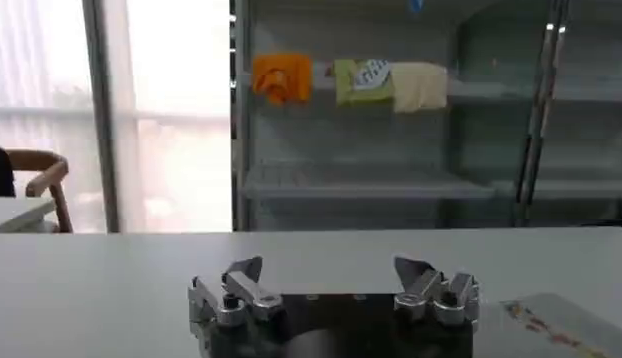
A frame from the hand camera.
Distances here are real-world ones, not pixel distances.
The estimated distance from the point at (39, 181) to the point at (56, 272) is 1.0 meters.
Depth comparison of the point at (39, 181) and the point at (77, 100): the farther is the point at (77, 100).
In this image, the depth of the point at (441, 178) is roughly 1.3 meters.
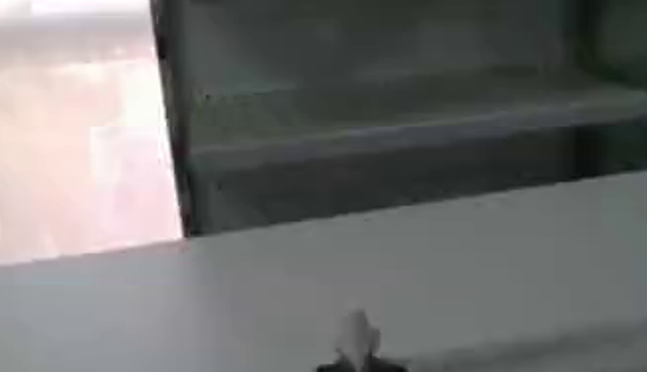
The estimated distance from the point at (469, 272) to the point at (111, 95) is 1.3 meters.
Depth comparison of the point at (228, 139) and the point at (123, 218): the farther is the point at (123, 218).
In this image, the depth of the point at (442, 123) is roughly 1.1 meters.
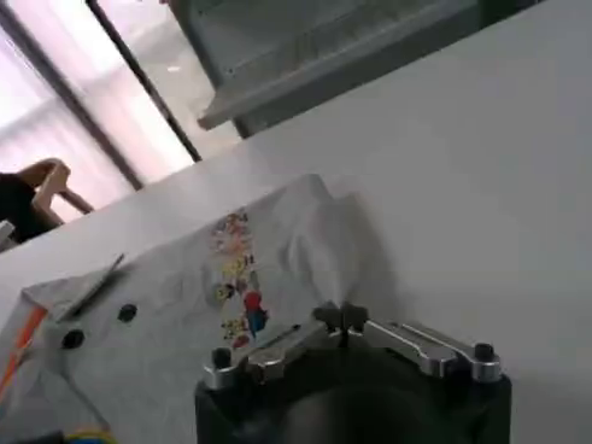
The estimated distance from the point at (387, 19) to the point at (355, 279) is 1.0 meters.
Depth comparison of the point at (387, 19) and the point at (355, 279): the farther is the point at (387, 19).
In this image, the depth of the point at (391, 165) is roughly 0.4 meters.
